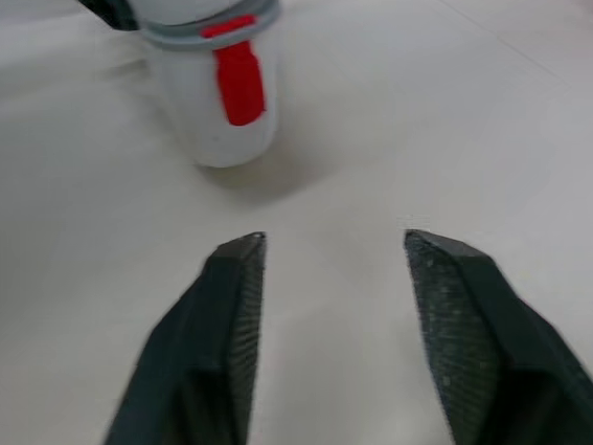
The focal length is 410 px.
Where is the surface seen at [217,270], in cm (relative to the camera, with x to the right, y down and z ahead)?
(-1.4, 0.9, 7.4)

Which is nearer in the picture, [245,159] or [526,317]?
[526,317]

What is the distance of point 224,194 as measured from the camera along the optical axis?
0.586ft

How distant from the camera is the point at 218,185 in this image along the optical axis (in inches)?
7.16

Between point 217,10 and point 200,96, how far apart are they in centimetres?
3.2

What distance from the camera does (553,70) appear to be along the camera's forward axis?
0.739 ft

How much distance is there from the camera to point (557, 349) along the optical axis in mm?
62

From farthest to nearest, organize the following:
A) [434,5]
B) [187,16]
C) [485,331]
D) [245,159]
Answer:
[434,5] → [245,159] → [187,16] → [485,331]

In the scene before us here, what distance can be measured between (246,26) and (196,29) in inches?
0.63

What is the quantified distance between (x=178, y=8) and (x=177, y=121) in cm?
4.9

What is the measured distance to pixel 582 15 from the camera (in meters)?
0.258

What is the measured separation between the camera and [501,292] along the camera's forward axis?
0.067 metres

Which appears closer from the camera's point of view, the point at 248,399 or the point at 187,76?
the point at 248,399

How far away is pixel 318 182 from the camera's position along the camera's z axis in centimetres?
17.8

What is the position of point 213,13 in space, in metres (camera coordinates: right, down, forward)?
(-0.026, -0.065, 0.126)

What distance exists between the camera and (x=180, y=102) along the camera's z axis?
15.2 centimetres

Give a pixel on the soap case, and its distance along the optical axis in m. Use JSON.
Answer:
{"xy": [197, 120], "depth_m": 0.157}
